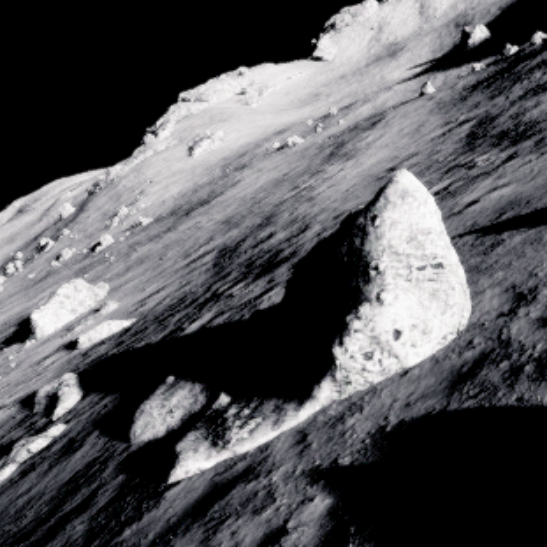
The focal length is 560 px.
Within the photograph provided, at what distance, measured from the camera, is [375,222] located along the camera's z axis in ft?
33.7

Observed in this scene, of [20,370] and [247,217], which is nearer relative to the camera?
[20,370]

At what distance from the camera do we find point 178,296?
2922 centimetres

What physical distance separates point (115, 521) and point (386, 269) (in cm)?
645

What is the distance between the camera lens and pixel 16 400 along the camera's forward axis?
80.1ft

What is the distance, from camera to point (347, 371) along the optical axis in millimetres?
9300

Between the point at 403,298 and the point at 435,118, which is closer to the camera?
the point at 403,298

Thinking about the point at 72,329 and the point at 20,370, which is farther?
the point at 72,329

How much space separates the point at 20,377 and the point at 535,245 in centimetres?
2516

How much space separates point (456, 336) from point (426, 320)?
0.68 meters

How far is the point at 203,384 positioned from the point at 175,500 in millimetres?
4069

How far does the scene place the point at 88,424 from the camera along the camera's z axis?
15802 mm

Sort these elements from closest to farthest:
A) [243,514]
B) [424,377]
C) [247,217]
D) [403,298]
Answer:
[243,514]
[424,377]
[403,298]
[247,217]

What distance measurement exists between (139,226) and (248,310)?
61.5m

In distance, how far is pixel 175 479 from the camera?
9.62 m

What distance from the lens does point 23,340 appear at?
1504 inches

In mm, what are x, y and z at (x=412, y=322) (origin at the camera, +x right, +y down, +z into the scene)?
(2289, 841, 9279)

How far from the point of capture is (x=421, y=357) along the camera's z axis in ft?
30.5

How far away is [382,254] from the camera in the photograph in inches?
393

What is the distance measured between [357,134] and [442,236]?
5250 centimetres

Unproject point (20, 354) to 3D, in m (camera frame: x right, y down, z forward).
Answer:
(-15.34, 4.97, 33.67)

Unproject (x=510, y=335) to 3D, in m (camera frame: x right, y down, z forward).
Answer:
(3.68, 0.98, 8.70)

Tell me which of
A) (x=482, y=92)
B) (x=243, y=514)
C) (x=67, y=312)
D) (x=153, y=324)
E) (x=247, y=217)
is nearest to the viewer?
(x=243, y=514)
